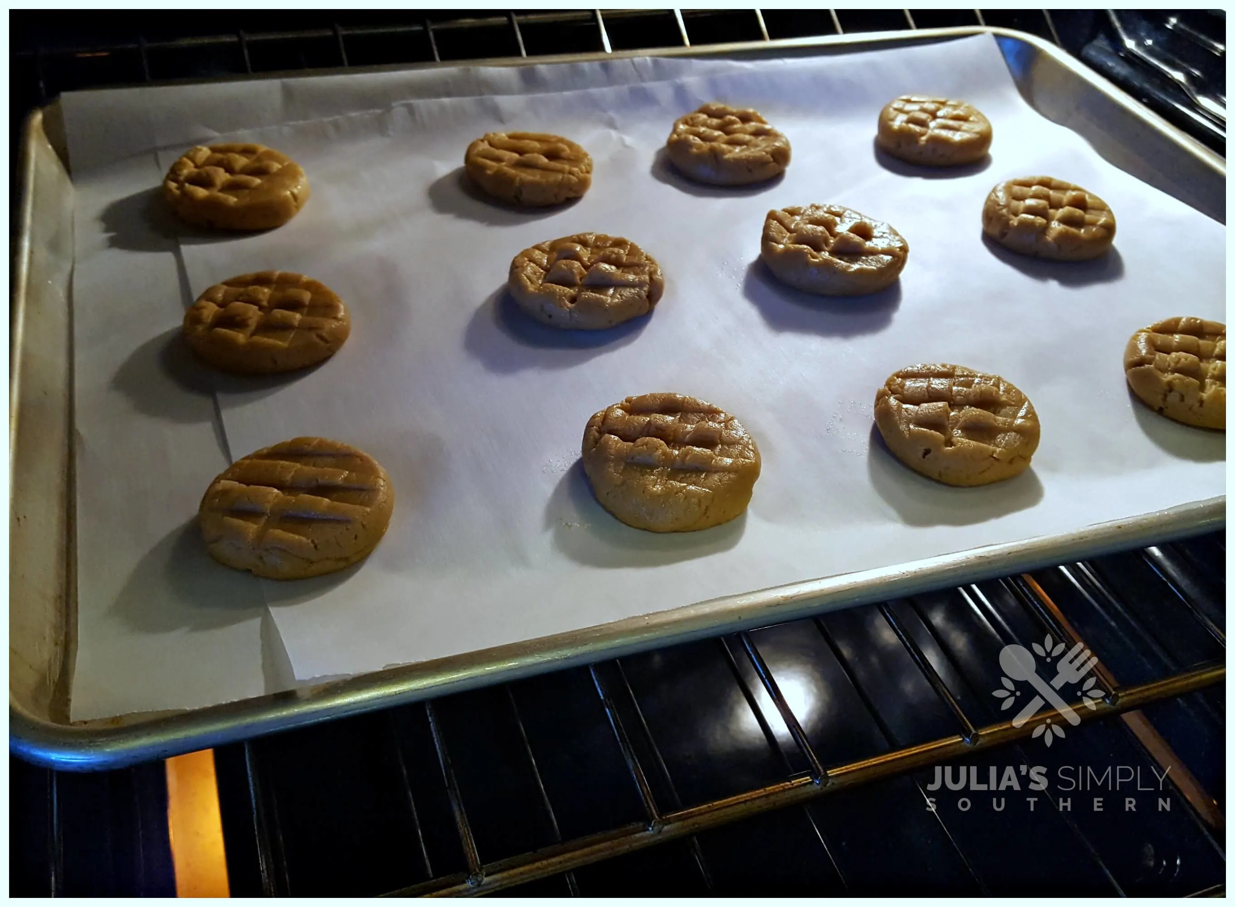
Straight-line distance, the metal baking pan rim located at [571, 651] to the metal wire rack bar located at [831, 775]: 75 millimetres.
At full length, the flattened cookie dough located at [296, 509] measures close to 55 millimetres.
